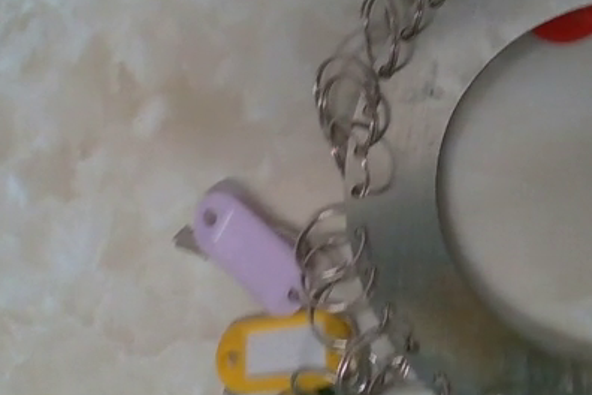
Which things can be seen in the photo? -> A metal plate, metal rings, a purple tag, a yellow tag and part of a red object are in view.
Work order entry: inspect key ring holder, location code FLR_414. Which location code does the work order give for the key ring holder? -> The work order gives the location code FLR_414.
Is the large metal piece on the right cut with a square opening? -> No, the opening in the metal piece has a curved, rounded edge.
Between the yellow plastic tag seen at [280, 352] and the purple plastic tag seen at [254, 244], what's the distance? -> 3.5 centimeters
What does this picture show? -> A flat metal plate with a round opening and many small metal rings along its edge lies on a mottled beige surface, with a purple and a yellow plastic tag beside it.
